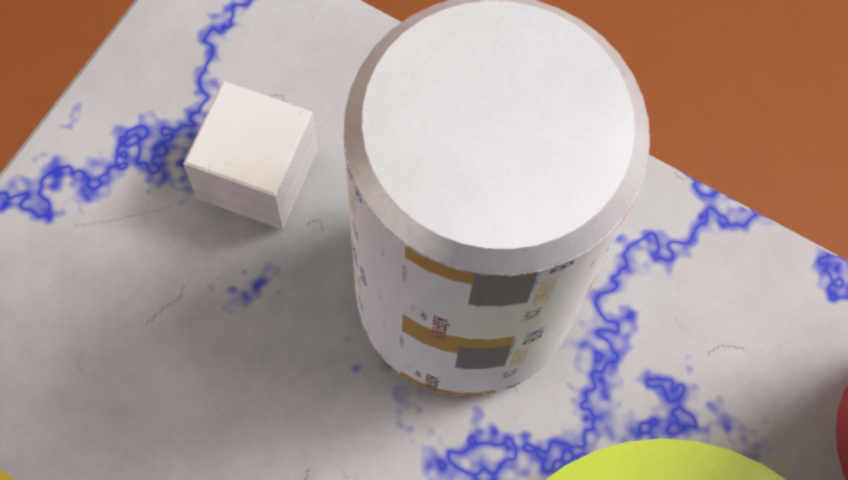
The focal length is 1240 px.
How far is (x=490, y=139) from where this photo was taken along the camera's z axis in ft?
0.861

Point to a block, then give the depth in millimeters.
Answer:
[252,154], 361 millimeters

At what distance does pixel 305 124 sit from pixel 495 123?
113mm

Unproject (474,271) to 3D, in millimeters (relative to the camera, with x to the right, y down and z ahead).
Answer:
(10, 7, 257)

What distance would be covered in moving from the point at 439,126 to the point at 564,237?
0.117 feet

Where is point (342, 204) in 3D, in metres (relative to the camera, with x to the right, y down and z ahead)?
(-0.025, -0.011, 0.388)

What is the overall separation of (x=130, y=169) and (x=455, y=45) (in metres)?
0.156

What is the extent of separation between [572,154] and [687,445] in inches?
4.55

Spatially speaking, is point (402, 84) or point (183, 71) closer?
point (402, 84)

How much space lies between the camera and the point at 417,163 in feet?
0.854

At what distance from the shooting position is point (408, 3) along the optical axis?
4.163 ft

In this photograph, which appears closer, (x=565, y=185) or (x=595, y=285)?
(x=565, y=185)

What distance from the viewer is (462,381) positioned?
1.136 feet

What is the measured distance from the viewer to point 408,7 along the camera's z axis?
1.267 metres

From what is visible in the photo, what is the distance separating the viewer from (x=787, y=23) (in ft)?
4.177

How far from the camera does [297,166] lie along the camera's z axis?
1.222 ft

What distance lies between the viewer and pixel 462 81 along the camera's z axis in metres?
0.267

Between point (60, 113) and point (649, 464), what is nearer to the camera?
point (649, 464)
